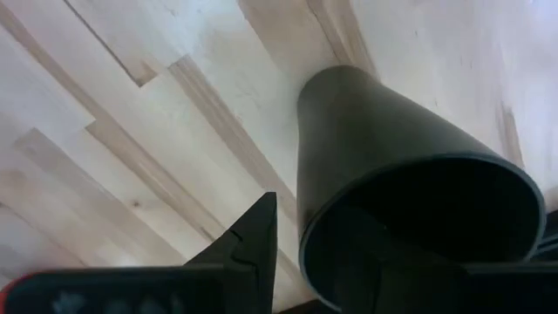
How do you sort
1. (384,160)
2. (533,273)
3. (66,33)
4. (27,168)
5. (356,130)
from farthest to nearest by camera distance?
(27,168)
(66,33)
(356,130)
(384,160)
(533,273)

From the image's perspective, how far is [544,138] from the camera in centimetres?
21.6

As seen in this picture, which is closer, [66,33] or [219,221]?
[66,33]

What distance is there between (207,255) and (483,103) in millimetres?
224

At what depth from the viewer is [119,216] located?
9.97 inches

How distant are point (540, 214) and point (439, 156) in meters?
0.04

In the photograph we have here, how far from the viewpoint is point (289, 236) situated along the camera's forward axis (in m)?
0.27

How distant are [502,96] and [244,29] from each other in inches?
7.32

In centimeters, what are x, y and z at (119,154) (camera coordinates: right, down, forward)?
(-12.5, -0.1, 22.1)

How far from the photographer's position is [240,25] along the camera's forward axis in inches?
6.91

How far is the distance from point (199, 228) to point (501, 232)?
22.5 centimetres

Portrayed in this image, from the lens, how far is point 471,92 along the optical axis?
19.8 cm

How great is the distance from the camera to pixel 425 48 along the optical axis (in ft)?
0.60

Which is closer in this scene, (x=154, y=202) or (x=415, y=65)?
(x=415, y=65)

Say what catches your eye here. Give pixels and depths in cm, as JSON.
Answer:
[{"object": "black cup", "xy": [383, 166], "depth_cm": 8.0}]

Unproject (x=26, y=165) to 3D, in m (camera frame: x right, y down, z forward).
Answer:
(-0.202, 0.007, 0.225)

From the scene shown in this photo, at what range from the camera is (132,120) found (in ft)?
0.68

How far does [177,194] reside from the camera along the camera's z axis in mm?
241
